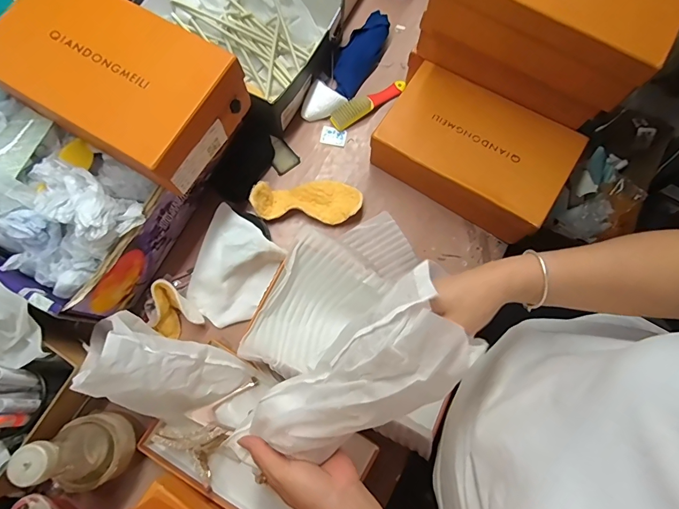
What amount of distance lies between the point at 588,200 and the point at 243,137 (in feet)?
3.05

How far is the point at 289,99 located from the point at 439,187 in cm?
29.7

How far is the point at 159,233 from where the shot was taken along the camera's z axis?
1.930ft

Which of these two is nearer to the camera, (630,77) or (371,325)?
(371,325)

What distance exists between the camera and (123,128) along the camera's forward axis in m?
0.46

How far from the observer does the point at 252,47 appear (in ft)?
2.36

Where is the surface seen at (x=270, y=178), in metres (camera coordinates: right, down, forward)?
(-0.121, -0.134, 0.693)

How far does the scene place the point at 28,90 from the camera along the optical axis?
471 millimetres

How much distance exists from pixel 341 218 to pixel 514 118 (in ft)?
1.02

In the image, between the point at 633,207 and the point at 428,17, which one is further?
the point at 633,207

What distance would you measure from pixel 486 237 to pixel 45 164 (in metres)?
0.65

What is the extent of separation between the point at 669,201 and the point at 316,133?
1.20m

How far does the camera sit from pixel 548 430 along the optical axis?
0.953ft

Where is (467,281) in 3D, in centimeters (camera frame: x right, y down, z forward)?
(11.8, 2.5, 35.6)

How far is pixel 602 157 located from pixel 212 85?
1113 mm

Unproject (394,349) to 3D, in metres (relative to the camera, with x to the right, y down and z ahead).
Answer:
(0.046, 0.080, 0.328)

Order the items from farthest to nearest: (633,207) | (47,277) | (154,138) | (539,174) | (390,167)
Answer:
(633,207) → (390,167) → (539,174) → (47,277) → (154,138)

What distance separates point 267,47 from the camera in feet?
2.37

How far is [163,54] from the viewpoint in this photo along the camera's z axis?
0.47 m

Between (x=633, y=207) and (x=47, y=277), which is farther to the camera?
(x=633, y=207)

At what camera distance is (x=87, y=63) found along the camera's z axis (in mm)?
476

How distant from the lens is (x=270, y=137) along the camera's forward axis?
69.2cm

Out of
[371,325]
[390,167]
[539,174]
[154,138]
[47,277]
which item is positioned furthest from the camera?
[390,167]
